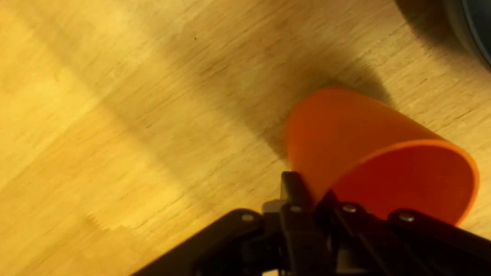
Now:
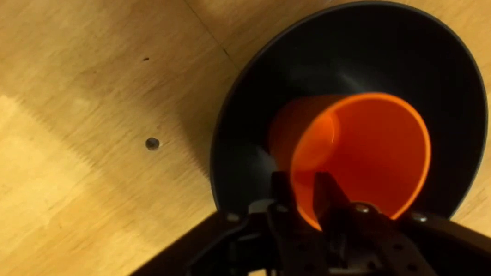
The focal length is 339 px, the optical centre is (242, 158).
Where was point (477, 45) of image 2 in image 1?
out of view
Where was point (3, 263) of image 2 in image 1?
[128, 81]
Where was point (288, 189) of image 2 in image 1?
on the gripper
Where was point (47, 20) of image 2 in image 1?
out of view
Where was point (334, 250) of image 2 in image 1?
on the gripper
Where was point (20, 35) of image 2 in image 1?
out of view
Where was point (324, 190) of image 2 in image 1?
on the gripper
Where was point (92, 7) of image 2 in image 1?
out of view
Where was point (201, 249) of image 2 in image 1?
on the gripper
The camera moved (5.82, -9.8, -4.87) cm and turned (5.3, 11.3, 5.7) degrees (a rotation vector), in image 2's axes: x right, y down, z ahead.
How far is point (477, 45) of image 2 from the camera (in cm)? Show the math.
In image 1: out of view, so can't triangulate
Depth by eye ≈ 25.5 cm
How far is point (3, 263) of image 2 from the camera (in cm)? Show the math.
In image 1: (128, 81)
Lens distortion: small
Without the rotation = (128, 81) rotated by (-5.3, -11.3, -5.7) degrees = (43, 124)
Disparity in y = 124 − 263 = -139 px
Pixels from centre = 124 − 158 = -34 px
Depth = (focal length × move down − pixels from centre × move ahead) ÷ disparity = (339 × (-9.8) − (-34) × (-4.87)) ÷ (-139) = (-3322.2 − 165.58) ÷ (-139) = -3487.78 ÷ (-139) = 25.1 cm
